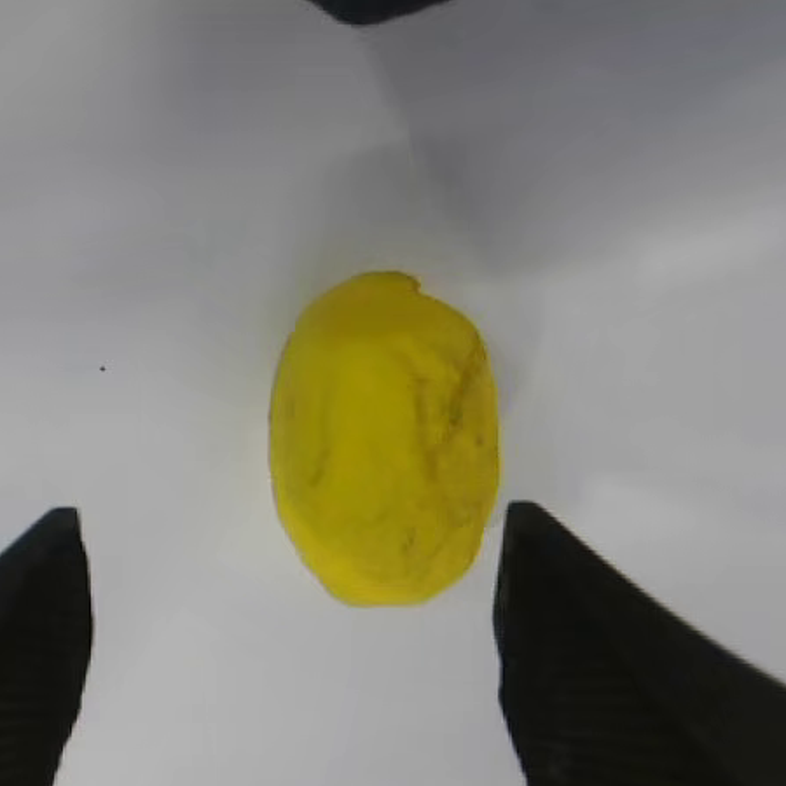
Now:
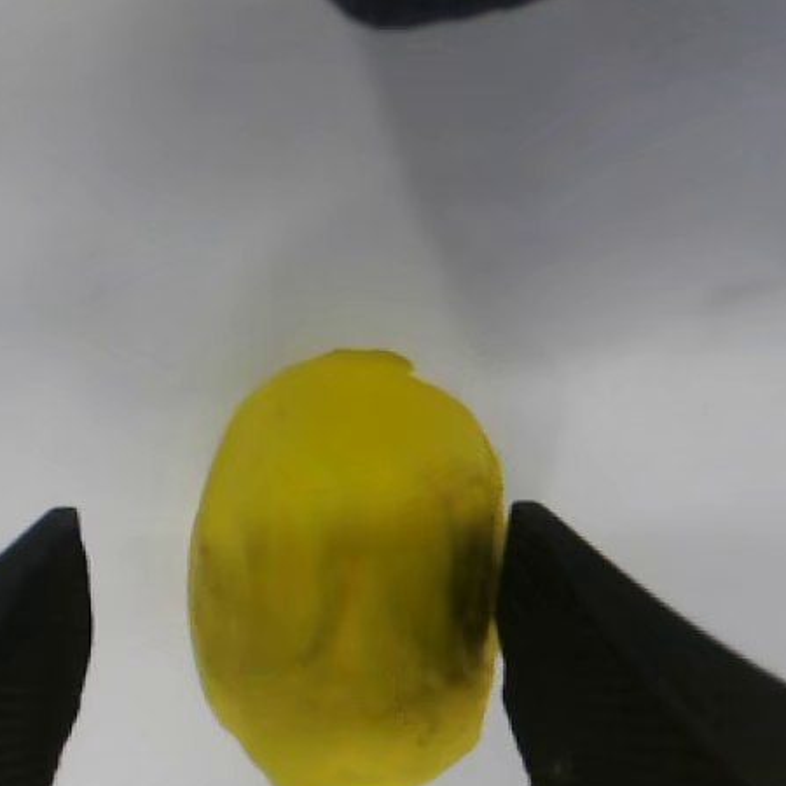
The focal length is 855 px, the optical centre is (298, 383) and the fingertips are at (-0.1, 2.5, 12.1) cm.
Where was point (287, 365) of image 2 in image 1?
[328, 287]
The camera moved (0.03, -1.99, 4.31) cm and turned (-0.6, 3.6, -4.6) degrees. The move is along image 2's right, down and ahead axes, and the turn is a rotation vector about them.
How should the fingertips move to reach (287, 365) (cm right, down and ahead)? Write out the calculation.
In image 1: (328, 287)
Lens distortion: small
With the camera's turn undone = (328, 287) rotated by (0.6, -3.6, 4.6) degrees = (282, 279)
Parallax in y = 279 - 365 = -86 px
Pixels from centre = 279 - 383 = -104 px
Depth = (focal length * move down - pixels from centre * move ahead) / parallax = (855 * (-1.99) - (-104) * 4.31) / (-86) = (-1701.45 - (-448.24)) / (-86) = -1253.21 / (-86) = 14.6 cm
Right of the camera = (x - centre x) * depth / focal length = (287 - 298) * 14.6 / 855 = -0.2 cm
Down from the camera = (y - centre y) * depth / focal length = (365 - 383) * 14.6 / 855 = -0.3 cm
From the fingertips = (right, down, depth) - fingertips = (-0.2, -0.3, 14.6) - (-0.1, 2.5, 12.1) = (-0.1, -2.8, 2.5) cm
Would the fingertips close on that exact spot? no
